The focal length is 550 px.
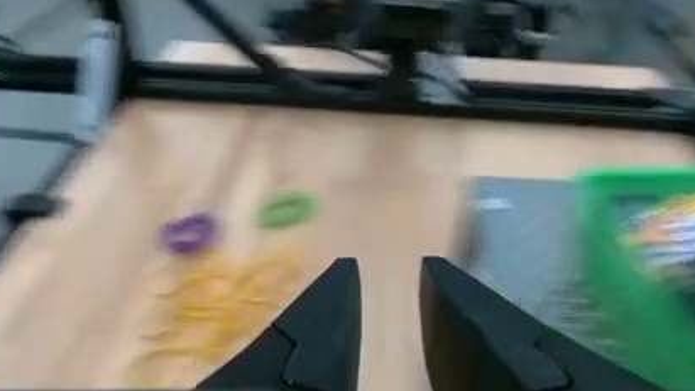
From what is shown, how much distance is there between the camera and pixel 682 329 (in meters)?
0.191

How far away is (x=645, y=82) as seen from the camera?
0.781 metres

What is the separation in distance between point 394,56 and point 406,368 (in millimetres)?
394

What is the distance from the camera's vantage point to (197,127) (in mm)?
668

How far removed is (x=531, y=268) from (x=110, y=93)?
57.8 centimetres

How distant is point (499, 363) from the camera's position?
64mm

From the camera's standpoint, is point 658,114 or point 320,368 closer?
point 320,368

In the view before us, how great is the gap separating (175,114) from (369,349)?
42.0 cm

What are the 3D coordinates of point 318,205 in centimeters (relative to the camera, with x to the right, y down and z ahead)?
(-3.0, 1.0, 55.9)

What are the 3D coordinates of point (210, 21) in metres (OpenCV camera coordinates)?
(-0.164, -0.209, 0.647)

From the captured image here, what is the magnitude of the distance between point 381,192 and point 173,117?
295 mm

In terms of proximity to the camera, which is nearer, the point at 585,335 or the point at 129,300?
the point at 585,335

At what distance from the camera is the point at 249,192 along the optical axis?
573 millimetres

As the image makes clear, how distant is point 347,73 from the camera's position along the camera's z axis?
749 mm

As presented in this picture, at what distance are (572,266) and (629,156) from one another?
1.391 feet

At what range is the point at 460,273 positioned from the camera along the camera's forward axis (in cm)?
9.4

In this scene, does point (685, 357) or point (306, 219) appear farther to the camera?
point (306, 219)

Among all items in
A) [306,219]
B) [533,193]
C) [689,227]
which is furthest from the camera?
[306,219]

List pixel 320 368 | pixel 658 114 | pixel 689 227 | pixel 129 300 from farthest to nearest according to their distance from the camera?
1. pixel 658 114
2. pixel 129 300
3. pixel 689 227
4. pixel 320 368

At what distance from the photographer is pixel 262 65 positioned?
68.1cm

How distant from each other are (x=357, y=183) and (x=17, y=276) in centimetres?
33.4

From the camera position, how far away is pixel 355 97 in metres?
0.698

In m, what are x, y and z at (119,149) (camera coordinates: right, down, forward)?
(-0.266, -0.053, 0.629)
